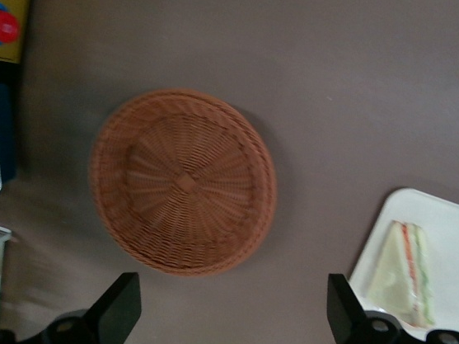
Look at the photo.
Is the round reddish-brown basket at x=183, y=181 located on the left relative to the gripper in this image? yes
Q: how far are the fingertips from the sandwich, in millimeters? 381 mm
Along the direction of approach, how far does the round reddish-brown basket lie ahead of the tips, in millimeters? 356 mm
